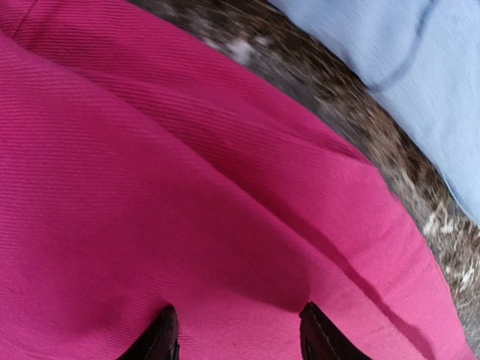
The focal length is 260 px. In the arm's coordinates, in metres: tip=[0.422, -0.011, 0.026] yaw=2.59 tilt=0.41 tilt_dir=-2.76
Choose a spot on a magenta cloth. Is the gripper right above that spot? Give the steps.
Magenta cloth: pixel (166, 180)
Where the gripper would land: (237, 312)
Error right in the picture ≈ -0.025 m
Error up in the picture ≈ 0.055 m
Picture right, in the arm's axes = (cos(yaw), sin(yaw)) = (cos(2.59), sin(2.59)) = (-0.852, 0.524)
Picture up, in the arm's axes = (-sin(yaw), cos(yaw)) = (-0.524, -0.852)
Move = error right × picture right + error up × picture up = -0.025 × (-0.852, 0.524) + 0.055 × (-0.524, -0.852) = (-0.008, -0.060) m
New position = tip + move = (0.422, -0.011) + (-0.008, -0.060) = (0.414, -0.071) m
Distance to move = √((-0.008)² + (-0.060)²) = 0.061 m
Lined up (within 0.02 m)? 0.061 ≥ 0.02, so no
